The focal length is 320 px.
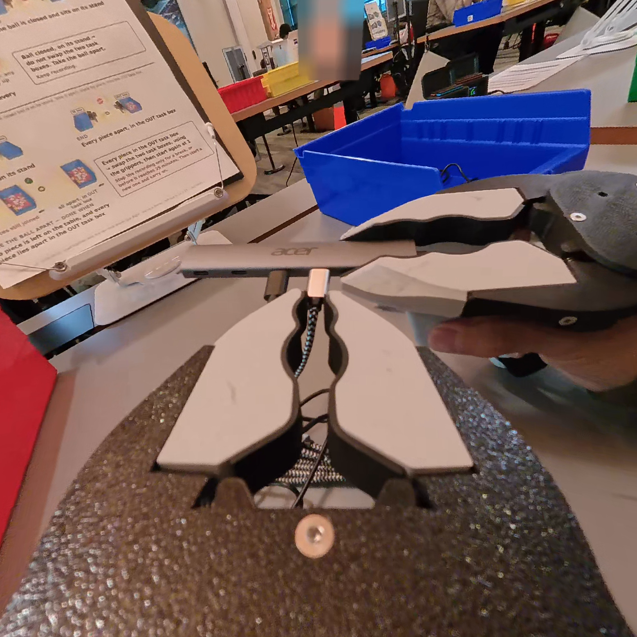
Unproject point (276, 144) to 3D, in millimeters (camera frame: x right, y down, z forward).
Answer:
(-610, -2554, 4624)

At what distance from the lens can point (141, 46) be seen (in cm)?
37.3

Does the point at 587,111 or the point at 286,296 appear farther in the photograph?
the point at 587,111

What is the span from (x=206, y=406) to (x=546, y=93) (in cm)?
47.6

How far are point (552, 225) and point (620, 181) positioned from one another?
3.8cm

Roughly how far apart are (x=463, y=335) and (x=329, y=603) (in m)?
0.130

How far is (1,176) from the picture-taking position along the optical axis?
31.8cm

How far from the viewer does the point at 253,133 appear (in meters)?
1.640

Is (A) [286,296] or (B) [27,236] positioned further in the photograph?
(B) [27,236]

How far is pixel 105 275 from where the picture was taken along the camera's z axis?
474 mm

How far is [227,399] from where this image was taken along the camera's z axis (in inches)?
3.02

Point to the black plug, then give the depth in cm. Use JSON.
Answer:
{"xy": [277, 283], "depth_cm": 14.8}

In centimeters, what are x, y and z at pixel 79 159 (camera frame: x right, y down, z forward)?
(-26.1, -17.4, 34.5)

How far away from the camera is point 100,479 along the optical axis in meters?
0.060

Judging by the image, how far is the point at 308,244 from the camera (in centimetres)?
16.4

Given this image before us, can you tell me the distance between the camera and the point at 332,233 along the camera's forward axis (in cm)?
46.3

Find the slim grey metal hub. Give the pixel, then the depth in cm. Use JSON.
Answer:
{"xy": [287, 255], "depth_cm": 16.0}

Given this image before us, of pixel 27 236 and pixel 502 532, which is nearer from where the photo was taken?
pixel 502 532

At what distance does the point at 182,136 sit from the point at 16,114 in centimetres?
15.8
